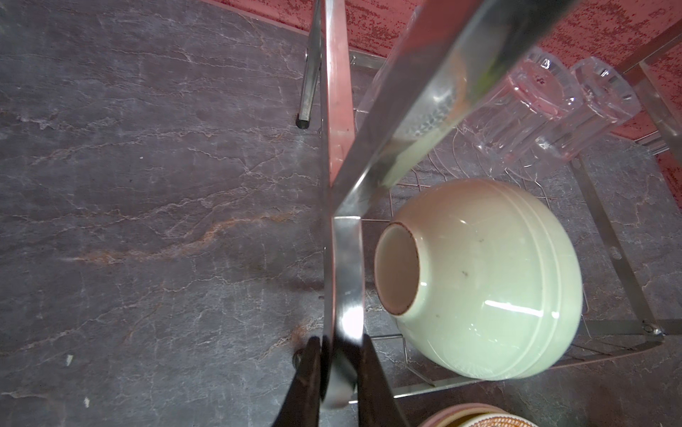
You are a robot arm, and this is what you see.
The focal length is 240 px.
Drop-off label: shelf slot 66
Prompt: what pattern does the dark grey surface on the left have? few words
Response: marble-like veining

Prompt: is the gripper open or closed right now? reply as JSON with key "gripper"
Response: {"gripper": "closed"}

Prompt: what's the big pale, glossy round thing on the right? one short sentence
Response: It's a pale ceramic bowl tipped on its side.

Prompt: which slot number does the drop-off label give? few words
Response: shelf slot 66

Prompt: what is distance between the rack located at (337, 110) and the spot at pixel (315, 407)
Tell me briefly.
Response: Around 10 centimetres, point to point.

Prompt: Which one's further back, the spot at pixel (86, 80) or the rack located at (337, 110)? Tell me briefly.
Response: My answer is the spot at pixel (86, 80).

